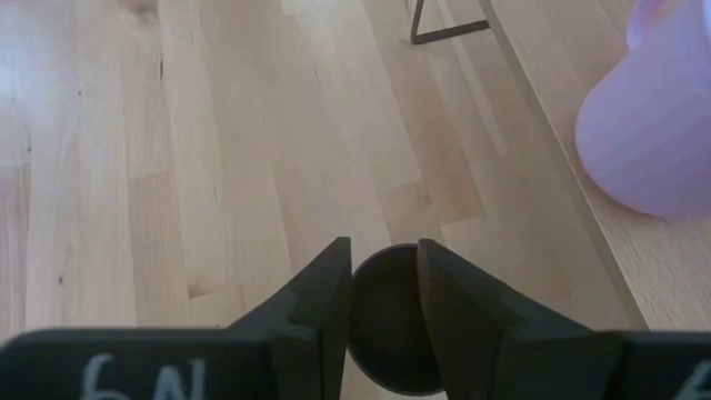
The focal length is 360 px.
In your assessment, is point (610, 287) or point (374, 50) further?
point (374, 50)

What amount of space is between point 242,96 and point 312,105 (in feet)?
0.247

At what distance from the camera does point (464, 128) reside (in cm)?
36.1

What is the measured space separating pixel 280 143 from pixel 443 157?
162mm

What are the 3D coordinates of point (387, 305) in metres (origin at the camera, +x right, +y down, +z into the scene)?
(0.016, 0.054, 0.185)

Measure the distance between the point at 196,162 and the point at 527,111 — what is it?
0.338 meters

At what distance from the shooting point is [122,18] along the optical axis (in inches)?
16.16

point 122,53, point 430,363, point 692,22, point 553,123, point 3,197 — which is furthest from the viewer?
point 122,53

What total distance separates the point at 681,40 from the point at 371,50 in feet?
1.004

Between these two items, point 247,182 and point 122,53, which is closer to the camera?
point 247,182

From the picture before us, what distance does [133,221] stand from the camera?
0.335 m

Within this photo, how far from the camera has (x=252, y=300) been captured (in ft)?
1.022

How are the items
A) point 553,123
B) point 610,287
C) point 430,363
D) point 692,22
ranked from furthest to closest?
point 610,287 → point 553,123 → point 430,363 → point 692,22

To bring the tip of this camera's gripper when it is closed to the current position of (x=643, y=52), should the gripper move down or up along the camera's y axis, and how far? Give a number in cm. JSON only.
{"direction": "up", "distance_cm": 7.8}

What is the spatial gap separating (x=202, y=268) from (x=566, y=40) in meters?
0.324

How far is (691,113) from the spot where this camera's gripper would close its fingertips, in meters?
0.129

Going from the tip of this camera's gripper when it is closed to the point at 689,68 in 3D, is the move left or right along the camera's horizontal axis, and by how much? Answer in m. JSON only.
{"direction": "right", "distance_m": 0.106}

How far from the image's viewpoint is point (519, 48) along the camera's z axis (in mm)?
214

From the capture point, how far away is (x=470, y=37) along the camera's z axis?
0.396m

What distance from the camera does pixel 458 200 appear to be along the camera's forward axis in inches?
13.29

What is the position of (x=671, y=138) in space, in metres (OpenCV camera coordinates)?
(0.129, -0.026, 0.145)

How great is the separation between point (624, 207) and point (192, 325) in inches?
12.63

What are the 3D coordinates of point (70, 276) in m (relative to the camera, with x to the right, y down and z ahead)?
(-0.258, 0.067, 0.320)

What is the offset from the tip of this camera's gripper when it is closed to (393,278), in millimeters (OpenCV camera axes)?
(9, 22, 80)

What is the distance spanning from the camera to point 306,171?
1.145ft

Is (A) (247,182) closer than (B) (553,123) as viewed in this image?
No

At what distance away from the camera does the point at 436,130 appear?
36.1 centimetres
